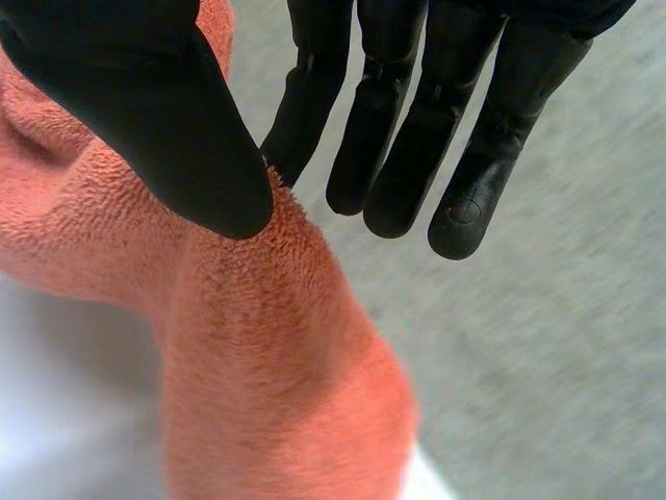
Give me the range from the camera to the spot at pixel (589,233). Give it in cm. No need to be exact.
Close to 54 cm.

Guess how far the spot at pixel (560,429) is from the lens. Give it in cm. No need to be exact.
The camera is 55 cm from the spot at pixel (560,429).

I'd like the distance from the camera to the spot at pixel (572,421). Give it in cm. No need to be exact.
Somewhere near 54 cm.

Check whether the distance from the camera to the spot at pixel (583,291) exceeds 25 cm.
yes

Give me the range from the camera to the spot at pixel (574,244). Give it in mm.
I'd estimate 547 mm.

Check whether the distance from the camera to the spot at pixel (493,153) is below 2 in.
no

